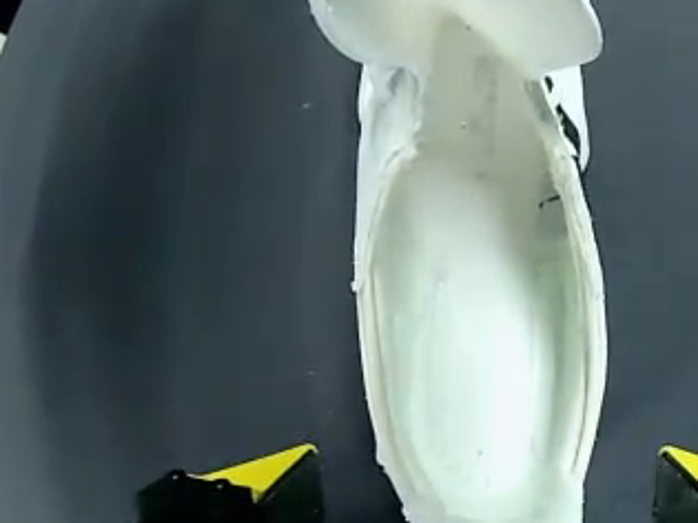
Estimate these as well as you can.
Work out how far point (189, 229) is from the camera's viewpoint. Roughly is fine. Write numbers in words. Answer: two hundred fifty-two millimetres
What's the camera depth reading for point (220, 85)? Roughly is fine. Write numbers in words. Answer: two hundred sixty-three millimetres
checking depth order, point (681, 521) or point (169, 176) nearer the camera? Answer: point (681, 521)
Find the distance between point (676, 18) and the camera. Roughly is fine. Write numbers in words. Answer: two hundred fourteen millimetres
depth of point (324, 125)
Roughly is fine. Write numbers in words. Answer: two hundred forty-four millimetres
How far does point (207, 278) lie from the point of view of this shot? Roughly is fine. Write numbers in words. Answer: two hundred forty-six millimetres
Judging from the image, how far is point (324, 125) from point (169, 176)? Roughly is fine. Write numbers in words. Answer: ninety-eight millimetres
